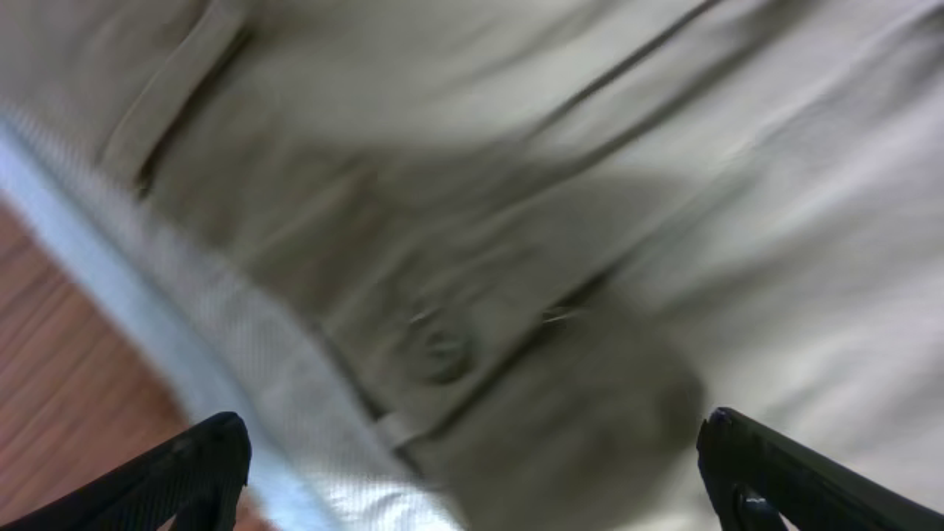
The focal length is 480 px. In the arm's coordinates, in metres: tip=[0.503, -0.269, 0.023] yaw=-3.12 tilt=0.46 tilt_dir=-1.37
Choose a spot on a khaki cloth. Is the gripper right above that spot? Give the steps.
Khaki cloth: pixel (581, 263)
Spot straight below the gripper: (480, 403)
Gap right in the picture ≈ 0.024 m
Gap up in the picture ≈ 0.034 m
Picture right, in the arm's axes = (cos(yaw), sin(yaw)) = (cos(-3.12), sin(-3.12)) = (-1.000, -0.022)
Picture up, in the arm's axes = (-sin(yaw), cos(yaw)) = (0.022, -1.000)
Move = gap right × picture right + gap up × picture up = 0.024 × (-1.000, -0.022) + 0.034 × (0.022, -1.000) = (-0.023, -0.035) m
Target = tip + move = (0.503, -0.269) + (-0.023, -0.035) = (0.480, -0.304) m
Distance to move = √((-0.023)² + (-0.035)²) = 0.042 m
Lined up (within 0.02 m)? 0.042 ≥ 0.02, so no
